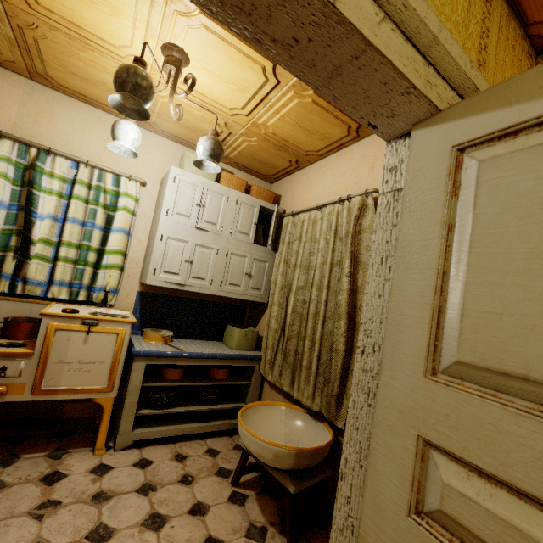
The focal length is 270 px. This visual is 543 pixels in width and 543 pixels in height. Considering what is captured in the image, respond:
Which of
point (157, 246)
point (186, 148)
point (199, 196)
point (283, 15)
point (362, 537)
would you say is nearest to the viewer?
point (283, 15)

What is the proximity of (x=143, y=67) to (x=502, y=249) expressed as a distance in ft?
5.86

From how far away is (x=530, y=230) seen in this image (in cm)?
63

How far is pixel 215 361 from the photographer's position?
2611 millimetres

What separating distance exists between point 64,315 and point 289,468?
1.88 m

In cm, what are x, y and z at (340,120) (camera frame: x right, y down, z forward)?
(56, -122, 218)

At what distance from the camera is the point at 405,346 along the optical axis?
2.70ft

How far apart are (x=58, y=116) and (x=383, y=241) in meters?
3.04

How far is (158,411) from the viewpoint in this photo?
2377 mm

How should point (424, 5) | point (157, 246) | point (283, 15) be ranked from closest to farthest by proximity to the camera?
point (283, 15), point (424, 5), point (157, 246)

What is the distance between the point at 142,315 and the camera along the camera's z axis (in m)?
2.83

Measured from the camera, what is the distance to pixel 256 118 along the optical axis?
235 centimetres

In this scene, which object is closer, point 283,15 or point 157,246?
point 283,15

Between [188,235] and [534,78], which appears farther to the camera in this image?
[188,235]

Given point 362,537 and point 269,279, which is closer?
point 362,537

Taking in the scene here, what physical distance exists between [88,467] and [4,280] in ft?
5.40

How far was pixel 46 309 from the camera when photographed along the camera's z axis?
2023 mm

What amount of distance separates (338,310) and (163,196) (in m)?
1.90

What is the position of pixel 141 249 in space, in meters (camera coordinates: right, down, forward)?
(-1.36, -0.23, 2.83)

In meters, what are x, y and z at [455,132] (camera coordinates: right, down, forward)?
(0.56, -0.42, 0.83)

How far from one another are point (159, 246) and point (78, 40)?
151 cm

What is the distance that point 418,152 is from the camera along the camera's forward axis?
917 mm

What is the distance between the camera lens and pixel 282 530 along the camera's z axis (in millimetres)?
1714
